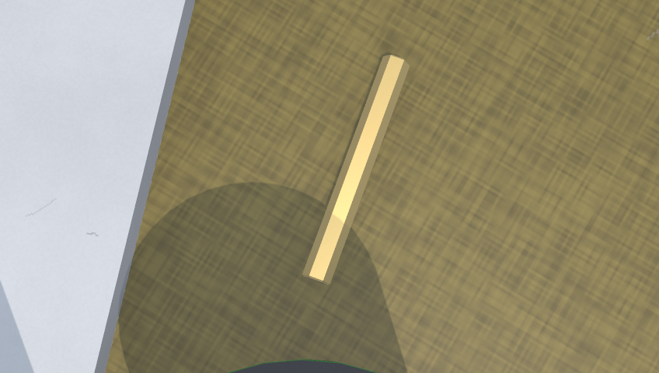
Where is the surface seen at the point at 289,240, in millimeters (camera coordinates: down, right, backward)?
(14, -11, -277)

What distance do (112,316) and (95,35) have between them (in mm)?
73

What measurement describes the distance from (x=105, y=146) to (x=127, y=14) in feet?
0.12

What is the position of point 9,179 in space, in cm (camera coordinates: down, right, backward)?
(-0.2, -8.2, -26.6)

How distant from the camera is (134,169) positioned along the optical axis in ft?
0.88

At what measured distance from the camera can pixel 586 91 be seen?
0.935 feet

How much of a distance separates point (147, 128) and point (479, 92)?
0.09 metres

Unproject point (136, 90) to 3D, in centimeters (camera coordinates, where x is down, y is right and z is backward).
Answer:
(-2.5, -5.0, -27.0)

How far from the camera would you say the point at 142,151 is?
0.878 feet

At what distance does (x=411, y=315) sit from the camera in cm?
27.5

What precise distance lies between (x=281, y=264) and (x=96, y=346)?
52 millimetres

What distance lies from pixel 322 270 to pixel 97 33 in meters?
0.09

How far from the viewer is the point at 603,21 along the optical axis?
28.8 centimetres

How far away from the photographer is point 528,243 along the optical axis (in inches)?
10.94

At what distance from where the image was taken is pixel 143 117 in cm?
26.9

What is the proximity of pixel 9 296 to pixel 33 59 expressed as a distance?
2.43 inches

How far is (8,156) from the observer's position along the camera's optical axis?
267mm

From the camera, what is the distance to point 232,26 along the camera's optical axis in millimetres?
287
